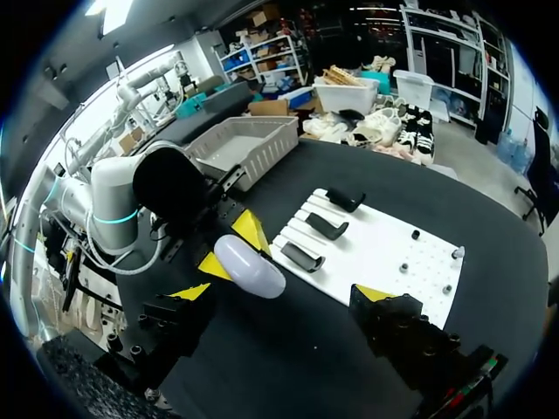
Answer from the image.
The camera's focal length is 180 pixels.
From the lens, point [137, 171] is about 130 millimetres away.
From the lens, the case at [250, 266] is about 112 millimetres away.
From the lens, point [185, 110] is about 1491 millimetres away.
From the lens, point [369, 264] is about 234 millimetres away.
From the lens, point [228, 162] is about 537 millimetres away.
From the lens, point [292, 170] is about 420 millimetres away.
